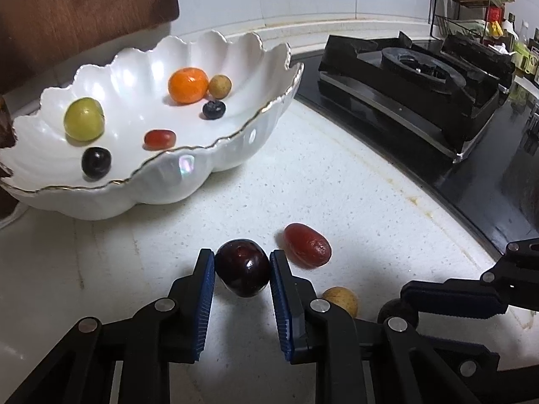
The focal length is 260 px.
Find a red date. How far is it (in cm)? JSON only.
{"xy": [308, 246], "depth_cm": 13.7}
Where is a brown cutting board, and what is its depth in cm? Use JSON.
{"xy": [86, 0], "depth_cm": 20.2}
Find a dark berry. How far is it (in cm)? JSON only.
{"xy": [95, 162], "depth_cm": 19.1}
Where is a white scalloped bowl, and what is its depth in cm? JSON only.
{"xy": [130, 87], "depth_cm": 29.6}
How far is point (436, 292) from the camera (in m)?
0.089
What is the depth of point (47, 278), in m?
0.147
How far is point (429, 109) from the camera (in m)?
0.183
